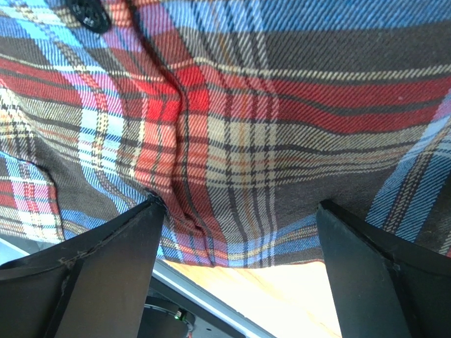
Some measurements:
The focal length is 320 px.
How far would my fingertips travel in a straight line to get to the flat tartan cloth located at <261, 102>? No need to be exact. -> 6cm
